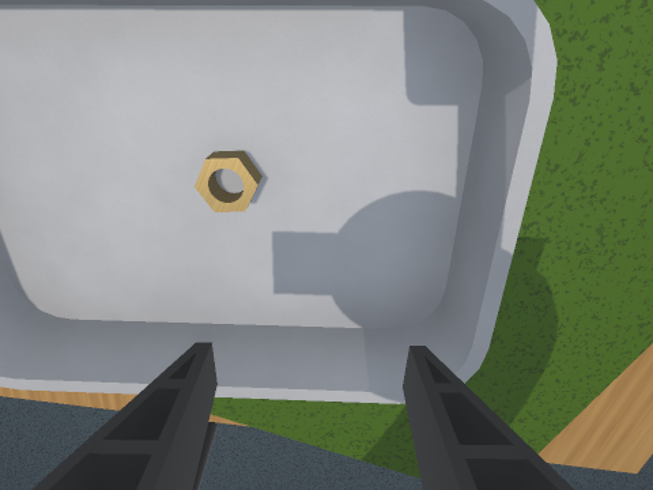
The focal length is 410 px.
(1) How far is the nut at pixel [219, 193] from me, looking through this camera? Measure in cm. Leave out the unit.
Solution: 19.4
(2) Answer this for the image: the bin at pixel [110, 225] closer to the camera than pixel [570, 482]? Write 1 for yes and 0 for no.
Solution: 1
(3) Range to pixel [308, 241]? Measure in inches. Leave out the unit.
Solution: 8.4
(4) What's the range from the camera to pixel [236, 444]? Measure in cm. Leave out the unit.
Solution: 134.6
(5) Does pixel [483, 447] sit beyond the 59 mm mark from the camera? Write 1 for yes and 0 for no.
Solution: 1
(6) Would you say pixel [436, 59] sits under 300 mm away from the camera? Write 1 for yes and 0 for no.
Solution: 1
